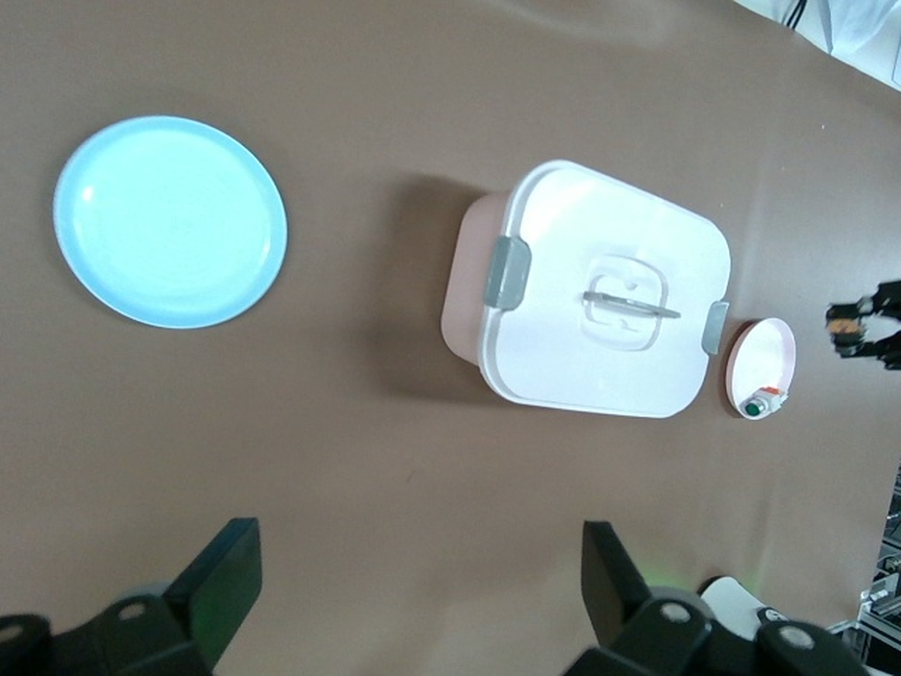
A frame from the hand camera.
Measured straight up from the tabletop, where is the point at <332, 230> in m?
0.000 m

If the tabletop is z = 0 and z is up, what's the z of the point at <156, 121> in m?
0.016 m

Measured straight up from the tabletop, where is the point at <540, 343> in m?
0.155 m

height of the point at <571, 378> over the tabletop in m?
0.152 m

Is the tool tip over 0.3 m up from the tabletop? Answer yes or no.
yes

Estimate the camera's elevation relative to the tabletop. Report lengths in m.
0.572 m

